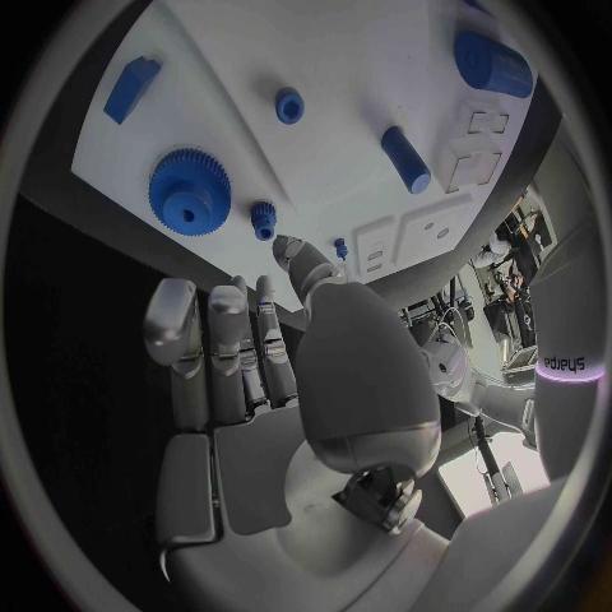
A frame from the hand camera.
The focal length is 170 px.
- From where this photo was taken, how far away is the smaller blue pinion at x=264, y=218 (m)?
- About 0.126 metres from the camera.
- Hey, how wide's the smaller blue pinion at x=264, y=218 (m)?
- Best guess: 0.019 metres.
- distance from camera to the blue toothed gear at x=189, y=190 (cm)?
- I'd say 8.4 centimetres.
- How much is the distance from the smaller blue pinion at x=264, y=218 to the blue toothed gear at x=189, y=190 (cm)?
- They're about 5.8 centimetres apart.
